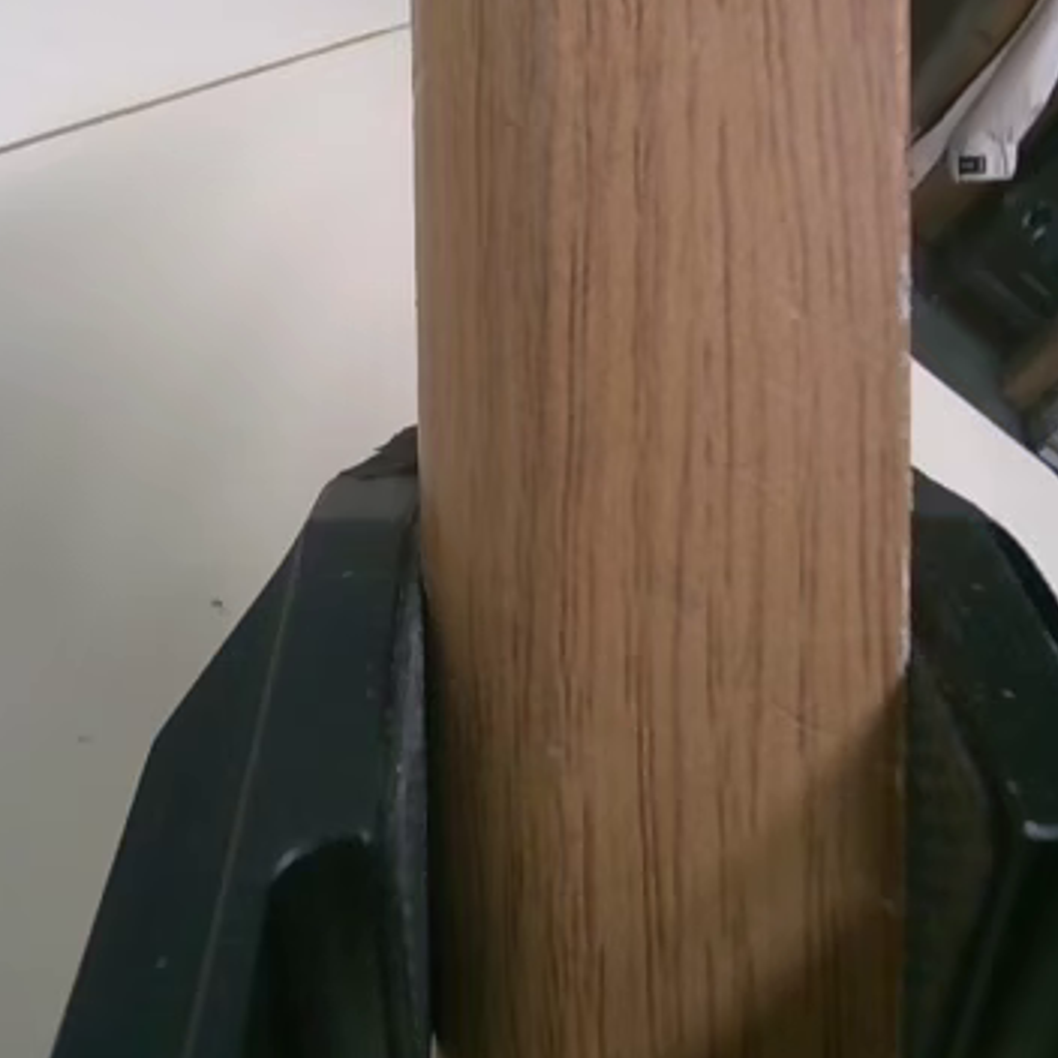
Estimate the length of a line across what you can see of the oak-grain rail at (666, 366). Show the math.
True span ≈ 2.9 cm
Opposite edges: (419, 366), (909, 366)
Apparent span = 909 - 419 = 490 px
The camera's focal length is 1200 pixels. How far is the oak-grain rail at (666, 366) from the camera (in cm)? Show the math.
Depth = focal length × true span / apparent span = 1200 × 2.9 / 490 = 7.1 cm
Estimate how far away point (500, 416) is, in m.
0.068
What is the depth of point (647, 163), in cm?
6.8
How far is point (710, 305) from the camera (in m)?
0.067
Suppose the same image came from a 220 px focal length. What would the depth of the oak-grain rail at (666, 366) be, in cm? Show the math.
Depth = focal length × true span / apparent span = 220 × 2.9 / 490 = 1.3 cm
